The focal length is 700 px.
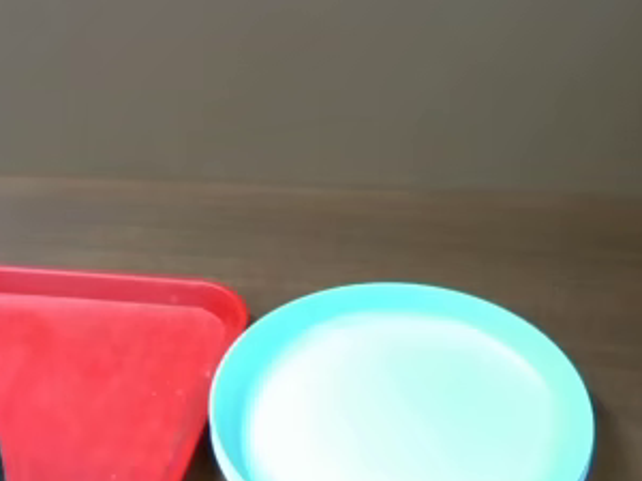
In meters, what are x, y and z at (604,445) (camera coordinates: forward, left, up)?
(0.345, -0.140, -0.101)

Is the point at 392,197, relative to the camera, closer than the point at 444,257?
No

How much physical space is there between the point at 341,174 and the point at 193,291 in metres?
0.215

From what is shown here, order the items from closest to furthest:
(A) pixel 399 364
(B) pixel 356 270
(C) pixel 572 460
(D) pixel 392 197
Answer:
(C) pixel 572 460 → (A) pixel 399 364 → (B) pixel 356 270 → (D) pixel 392 197

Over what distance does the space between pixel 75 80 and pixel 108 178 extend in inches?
3.73

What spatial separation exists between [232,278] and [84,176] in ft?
0.822

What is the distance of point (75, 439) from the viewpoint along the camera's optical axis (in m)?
0.357

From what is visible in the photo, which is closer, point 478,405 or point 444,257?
point 478,405

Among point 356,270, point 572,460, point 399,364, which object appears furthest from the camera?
point 356,270

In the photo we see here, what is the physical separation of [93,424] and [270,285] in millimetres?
157

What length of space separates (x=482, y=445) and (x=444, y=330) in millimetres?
84

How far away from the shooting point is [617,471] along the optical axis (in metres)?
0.331

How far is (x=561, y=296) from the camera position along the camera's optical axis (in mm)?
462

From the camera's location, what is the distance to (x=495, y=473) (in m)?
0.323

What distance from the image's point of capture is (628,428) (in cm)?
35.4

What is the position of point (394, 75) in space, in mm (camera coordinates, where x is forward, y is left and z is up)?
(573, -62, 138)

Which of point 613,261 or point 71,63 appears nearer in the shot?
point 613,261

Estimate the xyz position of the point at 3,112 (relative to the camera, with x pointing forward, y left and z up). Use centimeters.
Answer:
(65.1, 29.9, 12.1)

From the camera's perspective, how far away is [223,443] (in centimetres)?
32.6

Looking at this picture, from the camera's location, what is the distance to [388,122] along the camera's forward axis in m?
0.594

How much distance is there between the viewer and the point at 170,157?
64.5 cm

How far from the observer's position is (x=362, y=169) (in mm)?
620

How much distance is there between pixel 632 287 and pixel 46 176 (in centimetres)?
52.2
